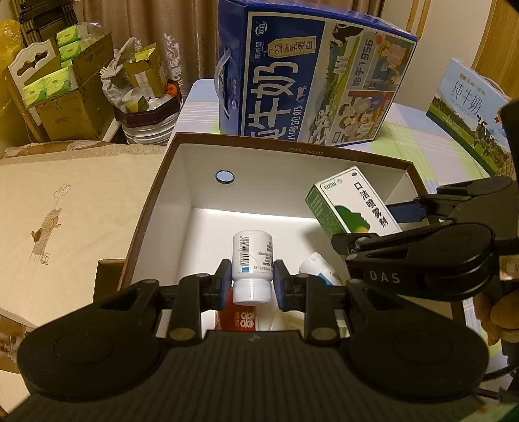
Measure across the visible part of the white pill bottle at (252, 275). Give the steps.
Actual size: about 4.7 cm
Edges: (252, 229), (252, 305)
Size in the image = 305 - 229 = 76 px
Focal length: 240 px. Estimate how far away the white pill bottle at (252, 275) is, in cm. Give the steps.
Distance from the camera = focal length * actual size / size in the image = 240 * 4.7 / 76 = 14.8 cm
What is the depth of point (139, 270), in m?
0.150
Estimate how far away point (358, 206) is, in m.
0.199
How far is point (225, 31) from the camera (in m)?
0.220
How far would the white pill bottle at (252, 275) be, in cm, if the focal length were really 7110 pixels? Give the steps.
Distance from the camera = focal length * actual size / size in the image = 7110 * 4.7 / 76 = 439.7 cm
